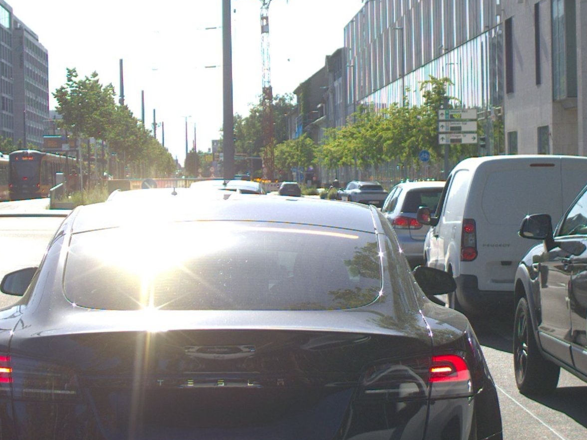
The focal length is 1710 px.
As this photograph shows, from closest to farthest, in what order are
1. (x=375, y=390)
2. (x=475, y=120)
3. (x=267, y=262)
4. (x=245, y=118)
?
(x=375, y=390) → (x=267, y=262) → (x=245, y=118) → (x=475, y=120)

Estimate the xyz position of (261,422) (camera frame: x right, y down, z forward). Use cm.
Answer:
(-10, 63, 534)

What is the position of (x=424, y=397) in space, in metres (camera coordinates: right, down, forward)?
(0.41, 0.56, 5.39)

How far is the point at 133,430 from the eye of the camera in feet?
17.5

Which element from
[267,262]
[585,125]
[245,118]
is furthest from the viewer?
[585,125]

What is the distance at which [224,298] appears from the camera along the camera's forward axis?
8169mm

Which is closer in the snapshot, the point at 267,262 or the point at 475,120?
the point at 267,262

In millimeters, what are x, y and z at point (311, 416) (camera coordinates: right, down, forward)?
(56, 609, 5332)

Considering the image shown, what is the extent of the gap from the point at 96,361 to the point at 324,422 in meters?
0.73

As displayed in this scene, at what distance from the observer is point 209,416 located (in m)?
5.43

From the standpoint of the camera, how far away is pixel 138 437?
17.0 feet

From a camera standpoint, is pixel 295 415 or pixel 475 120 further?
pixel 475 120

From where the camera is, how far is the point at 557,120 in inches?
2979

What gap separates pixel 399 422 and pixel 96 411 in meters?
0.95

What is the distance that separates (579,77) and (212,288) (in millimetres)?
63972

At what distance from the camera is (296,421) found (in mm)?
5413

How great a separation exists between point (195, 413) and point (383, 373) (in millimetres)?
623

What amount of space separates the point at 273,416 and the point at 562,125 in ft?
229

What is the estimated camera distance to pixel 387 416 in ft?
17.5

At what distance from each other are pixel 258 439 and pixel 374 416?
0.38m

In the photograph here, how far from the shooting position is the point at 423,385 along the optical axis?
5337 millimetres

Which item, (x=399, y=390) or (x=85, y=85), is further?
(x=85, y=85)

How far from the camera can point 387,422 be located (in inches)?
211
